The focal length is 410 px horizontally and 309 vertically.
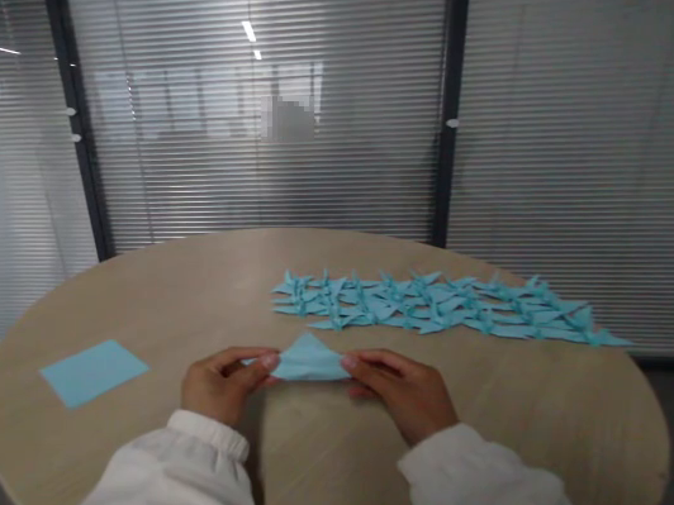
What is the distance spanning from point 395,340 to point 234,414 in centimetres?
29.4

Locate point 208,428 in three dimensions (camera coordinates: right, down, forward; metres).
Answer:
(-0.104, 0.182, 0.348)

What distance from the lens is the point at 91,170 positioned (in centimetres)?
113.3

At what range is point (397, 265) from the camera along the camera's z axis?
2.746ft

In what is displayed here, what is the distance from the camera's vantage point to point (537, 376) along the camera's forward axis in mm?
577

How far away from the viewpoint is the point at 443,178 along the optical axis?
1.303 m

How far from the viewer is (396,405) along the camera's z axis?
16.10 inches

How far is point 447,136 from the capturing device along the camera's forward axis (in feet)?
4.036

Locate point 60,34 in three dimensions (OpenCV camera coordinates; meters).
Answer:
(-0.765, -0.809, 0.875)

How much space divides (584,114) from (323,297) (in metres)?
1.111

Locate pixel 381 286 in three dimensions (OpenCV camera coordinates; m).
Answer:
(0.067, 0.071, 0.749)

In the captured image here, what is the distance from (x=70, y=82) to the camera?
37.70 inches

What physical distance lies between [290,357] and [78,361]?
0.290 metres

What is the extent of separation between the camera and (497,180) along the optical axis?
4.344 ft

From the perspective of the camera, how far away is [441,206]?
136.6 cm
